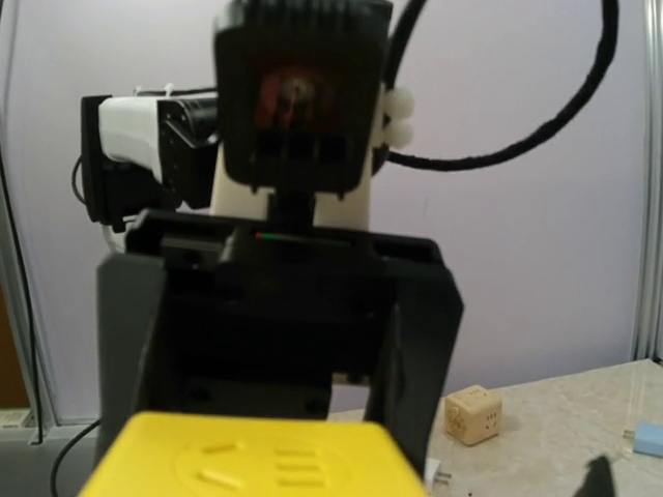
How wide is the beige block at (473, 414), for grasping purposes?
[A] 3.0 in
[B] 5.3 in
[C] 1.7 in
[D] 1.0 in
A
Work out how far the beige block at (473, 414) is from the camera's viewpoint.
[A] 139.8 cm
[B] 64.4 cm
B
